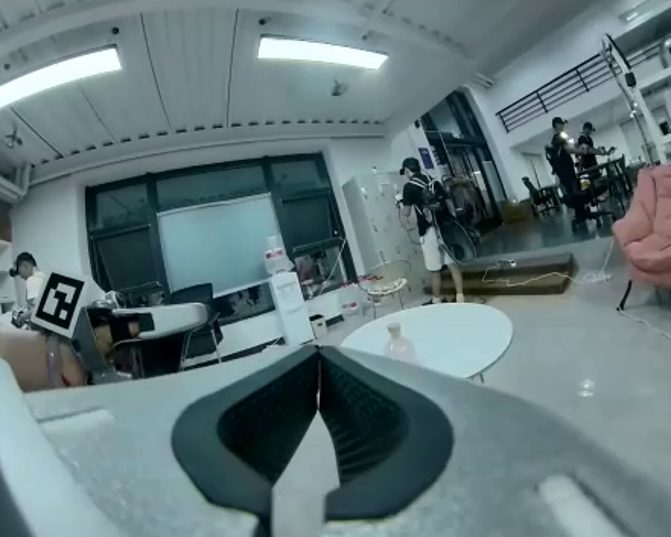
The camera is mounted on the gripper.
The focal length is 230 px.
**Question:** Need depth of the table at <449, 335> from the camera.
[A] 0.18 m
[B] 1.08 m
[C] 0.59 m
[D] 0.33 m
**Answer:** C

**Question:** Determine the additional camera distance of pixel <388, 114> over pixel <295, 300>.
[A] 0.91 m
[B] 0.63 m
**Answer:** B

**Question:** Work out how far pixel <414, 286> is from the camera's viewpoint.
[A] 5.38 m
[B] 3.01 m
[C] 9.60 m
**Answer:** B

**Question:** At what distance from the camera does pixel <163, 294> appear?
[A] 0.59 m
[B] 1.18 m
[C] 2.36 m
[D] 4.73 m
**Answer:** C

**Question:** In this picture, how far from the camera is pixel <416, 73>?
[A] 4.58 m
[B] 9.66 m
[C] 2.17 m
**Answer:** C

